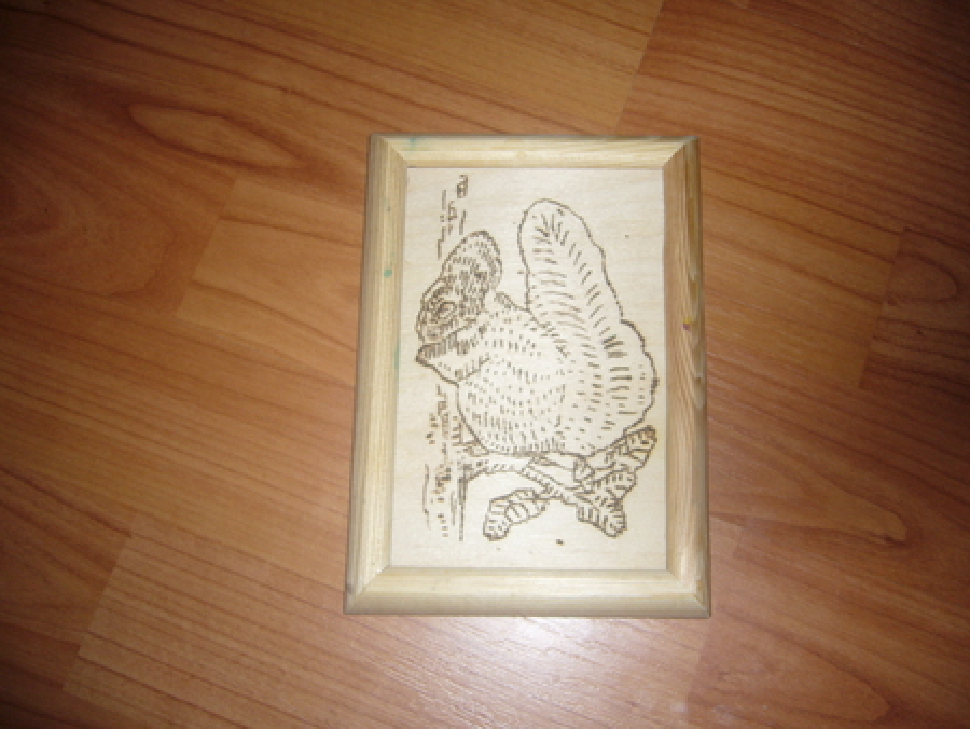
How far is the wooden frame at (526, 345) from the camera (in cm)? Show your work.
Opposite edges: (526, 136), (526, 616)
Real size ≈ 19.0 cm
Size in the image = 616 − 136 = 480 px
Focal length ≈ 980 px
Distance = focal length × real size / size in the image = 980 × 19.0 / 480 = 38.8 cm
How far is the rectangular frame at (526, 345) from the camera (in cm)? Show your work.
Opposite edges: (526, 136), (526, 616)
Real size ≈ 19.0 cm
Size in the image = 616 − 136 = 480 px
Distance = focal length × real size / size in the image = 980 × 19.0 / 480 = 38.8 cm
